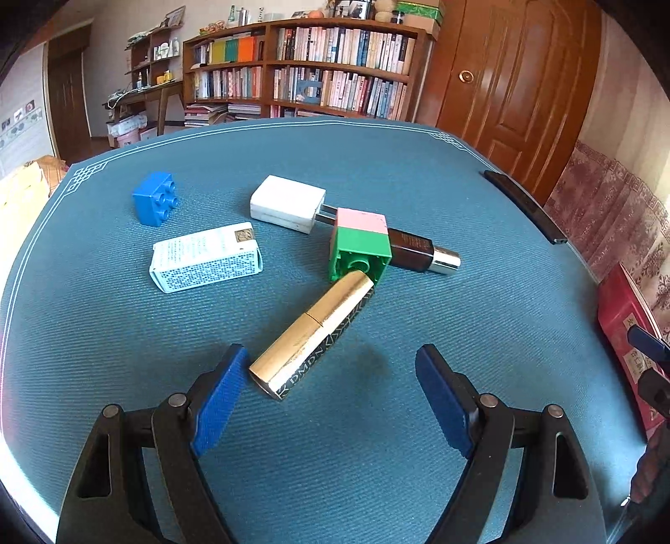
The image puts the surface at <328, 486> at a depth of 8.8 cm.
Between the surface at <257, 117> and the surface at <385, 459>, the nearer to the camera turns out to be the surface at <385, 459>.
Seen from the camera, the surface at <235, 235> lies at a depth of 14.2 cm.
